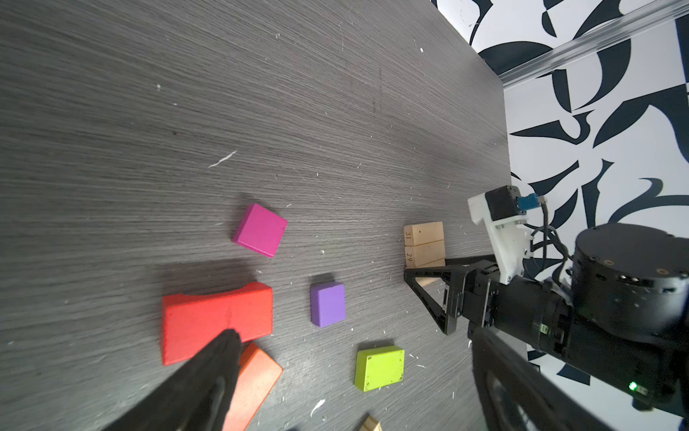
Is the magenta cube near (262, 228) beyond where the jaws end up after a 170 mm advance along their pointing direction? Write 1 for yes and 0 for no.
0
Tell me how much farther the gripper must advance to line up with the lime green block near (379, 362). Roughly is fine.
92 mm.
State the distance between the gripper fingertips and the red block near (197, 316). Roughly is fine.
102 mm.
Relative to the hand, does the magenta cube near (262, 228) fall on the left or right?
Left.
The gripper must shift which way to line up with the orange block near (259, 373), left or right?
Left.
